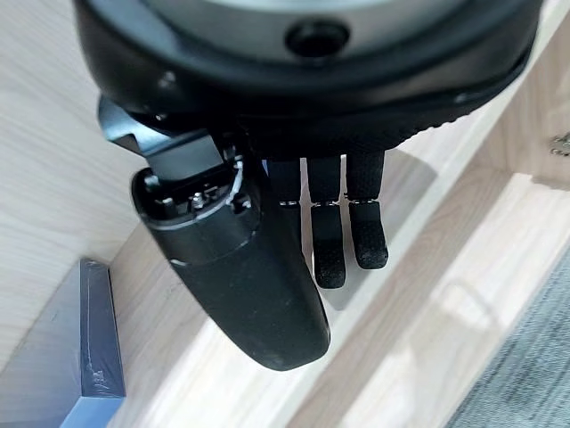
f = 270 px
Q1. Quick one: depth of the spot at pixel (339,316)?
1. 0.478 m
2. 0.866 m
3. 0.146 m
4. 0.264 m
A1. 3. 0.146 m

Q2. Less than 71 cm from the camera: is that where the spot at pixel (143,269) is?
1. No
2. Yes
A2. 2. Yes

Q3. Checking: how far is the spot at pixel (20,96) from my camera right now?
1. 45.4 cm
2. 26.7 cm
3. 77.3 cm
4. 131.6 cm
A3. 2. 26.7 cm

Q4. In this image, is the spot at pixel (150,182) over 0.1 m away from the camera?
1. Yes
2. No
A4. 2. No

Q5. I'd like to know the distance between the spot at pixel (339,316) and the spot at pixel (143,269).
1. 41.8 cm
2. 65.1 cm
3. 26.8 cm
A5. 3. 26.8 cm

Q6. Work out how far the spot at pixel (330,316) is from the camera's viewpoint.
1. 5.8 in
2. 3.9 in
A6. 1. 5.8 in

